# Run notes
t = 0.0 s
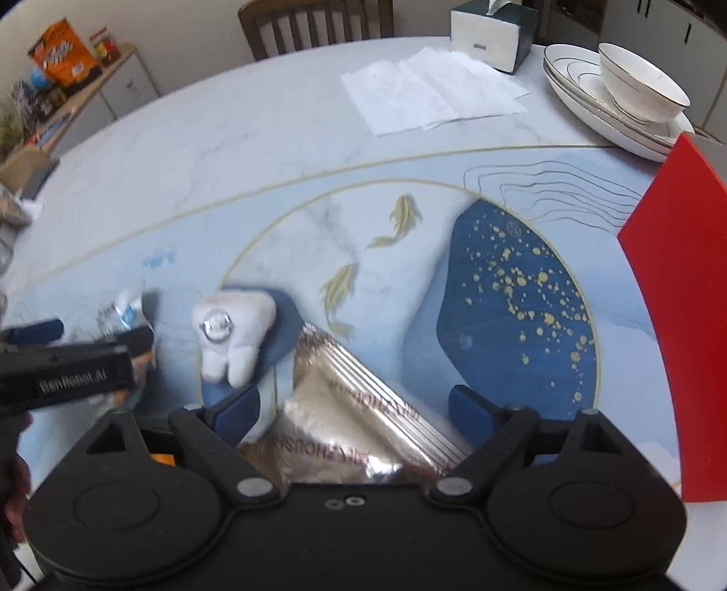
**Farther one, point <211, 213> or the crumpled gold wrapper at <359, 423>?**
point <211, 213>

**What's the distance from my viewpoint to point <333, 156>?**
roughly 25.6cm

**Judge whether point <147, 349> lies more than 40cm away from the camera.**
no

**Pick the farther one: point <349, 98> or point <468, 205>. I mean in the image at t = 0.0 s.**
point <349, 98>

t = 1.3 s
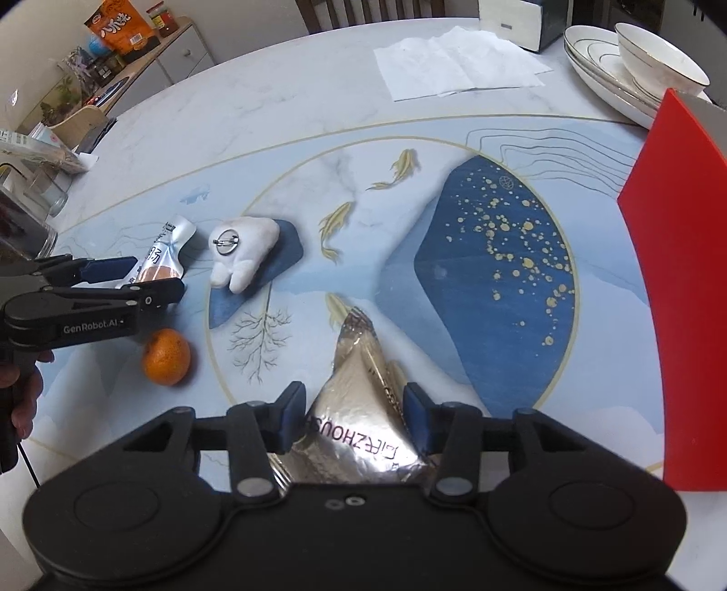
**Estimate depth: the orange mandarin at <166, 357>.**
roughly 18.4cm

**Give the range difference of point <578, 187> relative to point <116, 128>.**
roughly -24.6cm

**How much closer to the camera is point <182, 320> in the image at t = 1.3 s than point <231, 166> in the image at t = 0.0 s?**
4.7cm

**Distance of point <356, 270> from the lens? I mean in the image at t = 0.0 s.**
roughly 20.7cm

